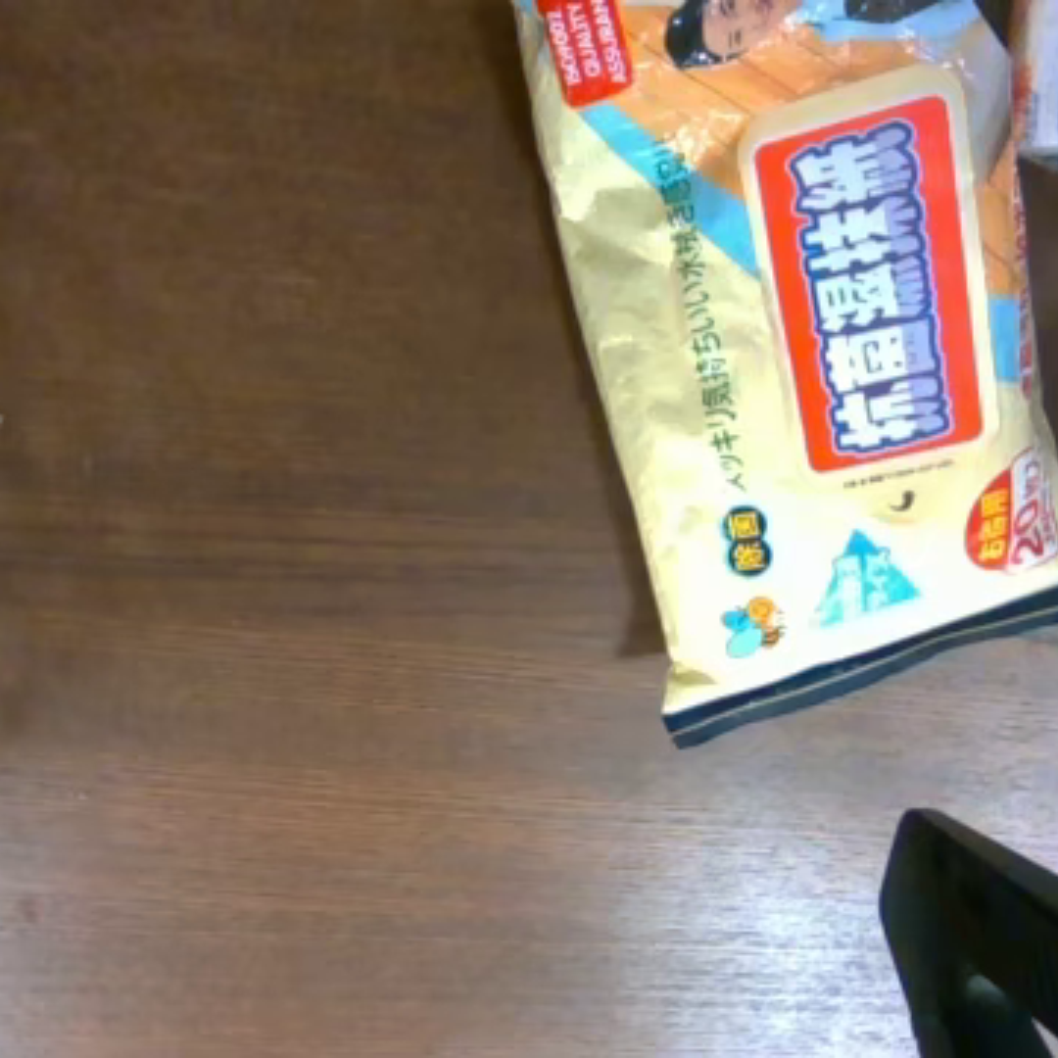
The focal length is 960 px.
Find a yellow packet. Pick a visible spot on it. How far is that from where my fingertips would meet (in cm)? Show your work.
Where the fingertips would meet: pixel (411, 868), depth ≈ 9.5 cm
Yellow packet: pixel (777, 142), depth ≈ 23.3 cm
Ahead = object depth − fingertip depth = 23.3 − 9.5 = 13.8 cm
Right of the fingertips ≈ 8.9 cm
Down from the fingertips ≈ -12.9 cm
Straight-line distance = √(ahead² + right² + down²) = √(13.8² + 8.9² + (-12.9)²) = 20.9 cm
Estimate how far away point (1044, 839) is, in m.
0.320
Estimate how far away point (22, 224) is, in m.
0.258
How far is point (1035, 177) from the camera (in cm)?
26.9
